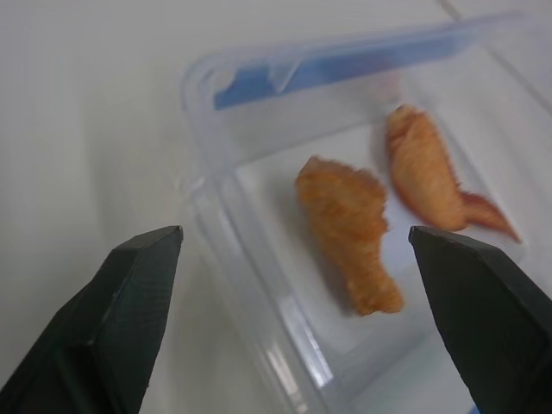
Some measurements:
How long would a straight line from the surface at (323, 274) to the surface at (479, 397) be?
Around 9.6cm.
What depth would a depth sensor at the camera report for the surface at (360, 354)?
Roughly 15.3cm from the viewpoint.
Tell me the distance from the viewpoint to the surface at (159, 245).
Roughly 8.1cm from the viewpoint.
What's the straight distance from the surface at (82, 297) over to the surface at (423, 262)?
It's about 8.5cm.
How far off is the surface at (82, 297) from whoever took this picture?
About 6.1cm from the camera.
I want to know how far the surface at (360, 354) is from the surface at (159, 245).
11.3cm or so.
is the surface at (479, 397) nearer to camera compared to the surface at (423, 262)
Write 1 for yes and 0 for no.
1
